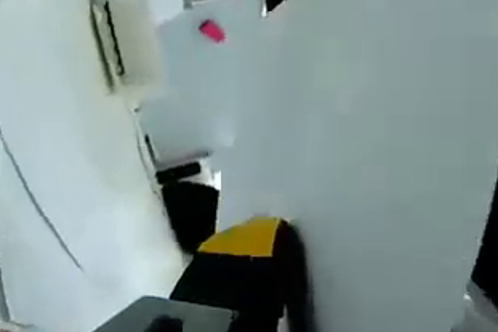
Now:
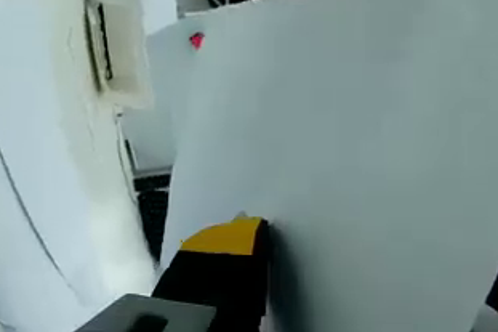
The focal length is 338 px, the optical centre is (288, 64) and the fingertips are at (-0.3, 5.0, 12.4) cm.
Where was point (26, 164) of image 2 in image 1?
[39, 163]
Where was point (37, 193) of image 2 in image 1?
[52, 191]
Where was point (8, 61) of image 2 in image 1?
[13, 62]
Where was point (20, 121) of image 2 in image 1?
[30, 121]
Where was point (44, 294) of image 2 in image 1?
[63, 288]
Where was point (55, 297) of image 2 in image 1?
[74, 291]
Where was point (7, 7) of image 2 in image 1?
[7, 10]
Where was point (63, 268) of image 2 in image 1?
[83, 263]
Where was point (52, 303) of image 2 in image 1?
[71, 298]
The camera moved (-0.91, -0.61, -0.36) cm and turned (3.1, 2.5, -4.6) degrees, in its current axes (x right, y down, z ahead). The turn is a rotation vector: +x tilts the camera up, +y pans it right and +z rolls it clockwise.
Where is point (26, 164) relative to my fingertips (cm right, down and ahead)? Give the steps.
Match in image 1: (39, 163)
Lens distortion: too large to triangulate
Estimated depth: about 21.1 cm
Right of the camera: about -22.1 cm
Down from the camera: about 8.4 cm
Offset = (right, down, depth) - fingertips = (-22.1, 8.4, 21.1) - (-0.3, 5.0, 12.4) = (-21.8, 3.4, 8.7) cm
Between the fingers? no
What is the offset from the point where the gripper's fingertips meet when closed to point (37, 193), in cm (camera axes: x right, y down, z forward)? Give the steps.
Match in image 1: (52, 191)
Lens distortion: too large to triangulate
Estimated depth: about 22.1 cm
Right of the camera: about -22.3 cm
Down from the camera: about 11.4 cm
Offset = (right, down, depth) - fingertips = (-22.3, 11.4, 22.1) - (-0.3, 5.0, 12.4) = (-22.0, 6.4, 9.7) cm
Between the fingers? no
